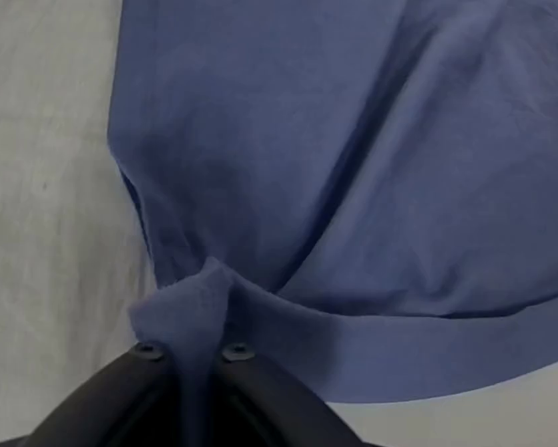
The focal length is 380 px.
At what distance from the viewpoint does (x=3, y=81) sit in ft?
0.47

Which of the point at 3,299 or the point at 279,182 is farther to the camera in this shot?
the point at 279,182

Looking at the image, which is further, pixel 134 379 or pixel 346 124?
pixel 346 124

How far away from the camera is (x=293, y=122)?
0.566ft

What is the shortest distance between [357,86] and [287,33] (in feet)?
0.17

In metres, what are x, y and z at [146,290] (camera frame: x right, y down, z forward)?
(-0.048, 0.026, 0.133)

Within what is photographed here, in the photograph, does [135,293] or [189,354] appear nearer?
[189,354]

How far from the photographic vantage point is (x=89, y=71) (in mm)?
158

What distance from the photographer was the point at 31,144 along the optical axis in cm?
13.9

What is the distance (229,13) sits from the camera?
7.59 inches

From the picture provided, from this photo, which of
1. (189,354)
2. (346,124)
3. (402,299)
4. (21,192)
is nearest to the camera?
(189,354)

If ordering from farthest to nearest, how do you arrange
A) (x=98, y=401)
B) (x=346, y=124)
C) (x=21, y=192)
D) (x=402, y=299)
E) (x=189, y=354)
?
1. (x=346, y=124)
2. (x=402, y=299)
3. (x=21, y=192)
4. (x=189, y=354)
5. (x=98, y=401)

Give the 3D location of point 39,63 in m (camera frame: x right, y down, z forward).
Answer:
(-0.120, -0.080, 0.153)

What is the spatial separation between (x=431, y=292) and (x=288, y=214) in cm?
7.3

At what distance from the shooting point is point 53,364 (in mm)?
115

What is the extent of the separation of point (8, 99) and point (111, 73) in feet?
0.18

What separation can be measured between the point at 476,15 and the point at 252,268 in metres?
0.27

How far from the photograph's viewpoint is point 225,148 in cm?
16.0

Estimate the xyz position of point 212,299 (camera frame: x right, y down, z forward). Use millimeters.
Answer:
(-20, 24, 116)

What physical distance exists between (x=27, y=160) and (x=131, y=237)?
60 mm

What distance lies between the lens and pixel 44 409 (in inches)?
4.26

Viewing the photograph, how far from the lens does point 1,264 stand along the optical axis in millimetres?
120

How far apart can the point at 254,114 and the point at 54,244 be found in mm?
104
